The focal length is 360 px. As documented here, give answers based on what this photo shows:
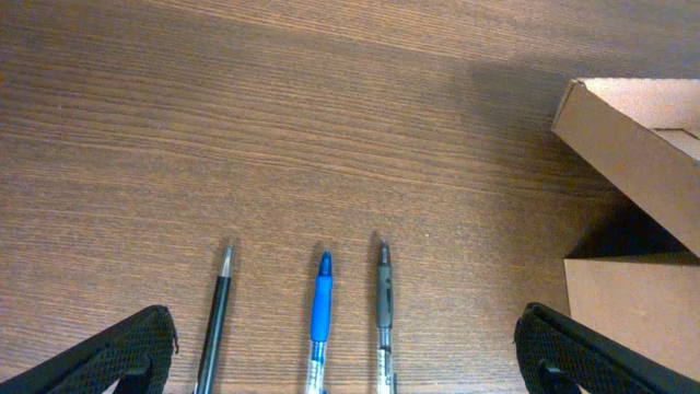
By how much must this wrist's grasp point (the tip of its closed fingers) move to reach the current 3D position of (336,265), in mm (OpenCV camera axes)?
(-10, 13, 149)

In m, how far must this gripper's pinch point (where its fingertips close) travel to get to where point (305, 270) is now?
0.150

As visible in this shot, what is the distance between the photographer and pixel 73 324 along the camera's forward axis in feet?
0.715

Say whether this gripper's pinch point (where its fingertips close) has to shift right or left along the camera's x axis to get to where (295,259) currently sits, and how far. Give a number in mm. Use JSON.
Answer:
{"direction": "left", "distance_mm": 37}

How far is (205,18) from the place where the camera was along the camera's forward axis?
25.6 centimetres

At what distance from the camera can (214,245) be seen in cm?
23.6

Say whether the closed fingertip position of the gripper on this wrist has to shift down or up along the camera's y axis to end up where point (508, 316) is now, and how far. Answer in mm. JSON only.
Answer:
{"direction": "down", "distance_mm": 53}

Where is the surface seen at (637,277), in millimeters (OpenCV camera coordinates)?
(173, 48, 213)

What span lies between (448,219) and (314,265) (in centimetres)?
10.3

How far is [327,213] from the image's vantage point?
249 mm

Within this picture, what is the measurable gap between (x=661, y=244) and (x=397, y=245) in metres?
0.217

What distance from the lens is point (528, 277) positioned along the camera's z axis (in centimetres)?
26.2

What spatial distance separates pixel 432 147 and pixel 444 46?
83 millimetres

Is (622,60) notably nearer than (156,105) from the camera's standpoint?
No

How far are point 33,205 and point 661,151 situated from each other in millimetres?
371

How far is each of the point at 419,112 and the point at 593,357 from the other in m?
0.223

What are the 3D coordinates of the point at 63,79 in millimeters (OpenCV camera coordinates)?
(-194, -80, 237)

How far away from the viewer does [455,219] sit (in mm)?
261

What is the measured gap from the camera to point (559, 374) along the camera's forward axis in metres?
0.081

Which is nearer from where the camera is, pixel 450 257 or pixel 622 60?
pixel 450 257

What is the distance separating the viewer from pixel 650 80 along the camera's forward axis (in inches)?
9.94

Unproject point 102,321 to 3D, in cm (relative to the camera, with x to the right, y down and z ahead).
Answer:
(-15.7, 7.7, 22.0)

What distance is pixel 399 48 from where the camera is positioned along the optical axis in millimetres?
273

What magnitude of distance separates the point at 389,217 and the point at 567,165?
0.151 m
